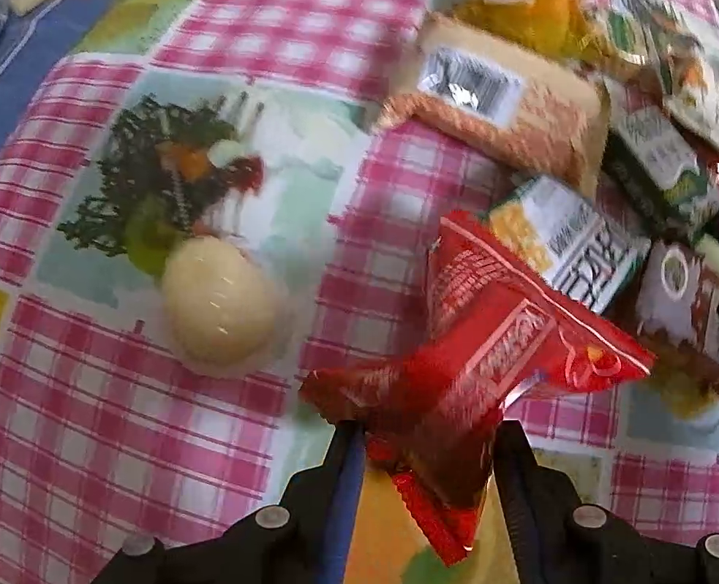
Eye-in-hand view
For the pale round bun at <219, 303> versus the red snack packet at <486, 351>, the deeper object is the pale round bun.
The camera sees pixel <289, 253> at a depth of 0.165 m.
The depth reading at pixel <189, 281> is 0.123 m.
